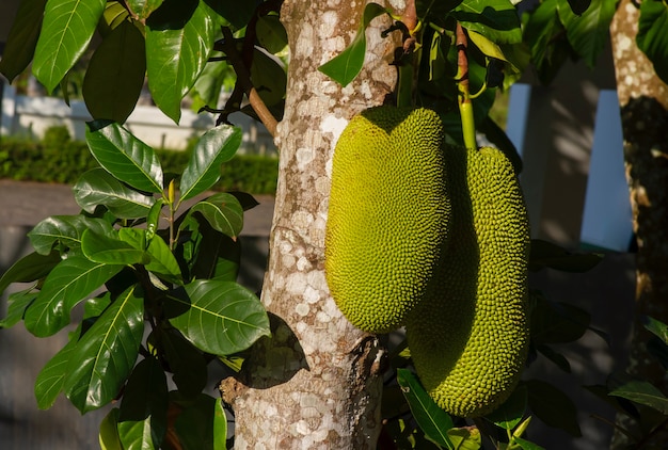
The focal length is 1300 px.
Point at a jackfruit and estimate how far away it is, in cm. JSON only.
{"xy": [476, 290], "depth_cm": 163.4}
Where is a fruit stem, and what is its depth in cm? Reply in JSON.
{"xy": [464, 91], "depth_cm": 166.2}
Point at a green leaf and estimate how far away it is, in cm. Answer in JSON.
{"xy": [106, 354], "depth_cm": 166.3}
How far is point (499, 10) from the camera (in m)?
1.791
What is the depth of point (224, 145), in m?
1.883
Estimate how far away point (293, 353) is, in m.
1.688
